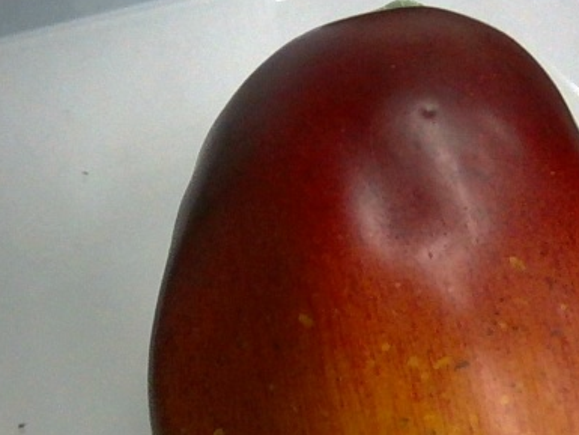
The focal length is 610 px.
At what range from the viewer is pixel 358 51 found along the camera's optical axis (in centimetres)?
7.8

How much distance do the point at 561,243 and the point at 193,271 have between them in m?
0.042

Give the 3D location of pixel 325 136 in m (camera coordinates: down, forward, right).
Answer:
(-0.009, 0.071, 0.004)

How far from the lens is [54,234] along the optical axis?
19.7cm

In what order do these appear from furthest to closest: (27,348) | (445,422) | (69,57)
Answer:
(69,57) > (27,348) > (445,422)

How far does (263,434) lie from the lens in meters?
0.062

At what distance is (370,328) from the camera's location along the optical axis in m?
0.062

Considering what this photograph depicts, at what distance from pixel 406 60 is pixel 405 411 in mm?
42

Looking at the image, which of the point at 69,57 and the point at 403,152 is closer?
the point at 403,152

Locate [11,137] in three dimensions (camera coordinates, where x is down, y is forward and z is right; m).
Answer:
(-0.026, 0.212, -0.092)

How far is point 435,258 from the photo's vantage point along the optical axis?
6.3 centimetres

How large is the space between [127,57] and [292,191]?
17.7 cm

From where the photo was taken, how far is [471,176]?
6.7 centimetres

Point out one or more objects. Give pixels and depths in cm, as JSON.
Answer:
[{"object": "mango", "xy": [423, 313], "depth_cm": 6.1}]

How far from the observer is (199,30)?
232 mm

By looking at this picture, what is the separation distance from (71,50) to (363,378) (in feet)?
0.661

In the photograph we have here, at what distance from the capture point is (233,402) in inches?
2.41
